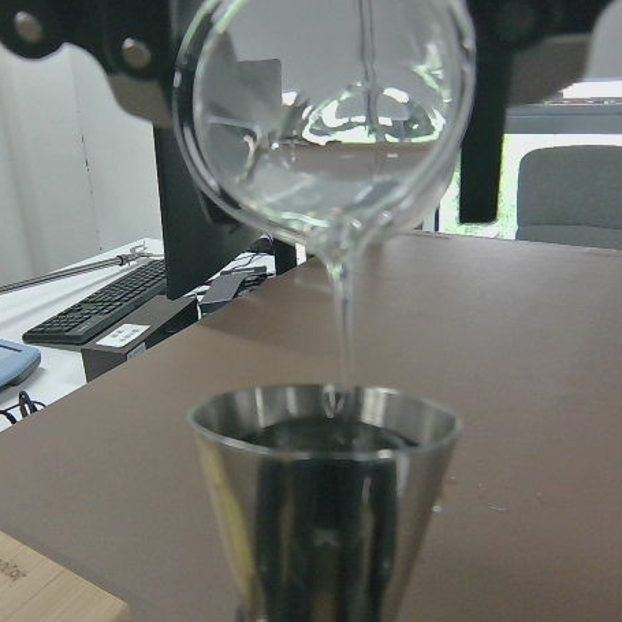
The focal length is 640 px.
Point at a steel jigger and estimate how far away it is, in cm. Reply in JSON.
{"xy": [326, 514], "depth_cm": 9.5}
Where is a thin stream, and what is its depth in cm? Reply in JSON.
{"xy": [341, 327], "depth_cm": 85.7}
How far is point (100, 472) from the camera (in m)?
0.60
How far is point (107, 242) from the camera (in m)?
2.45
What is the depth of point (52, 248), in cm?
254.2
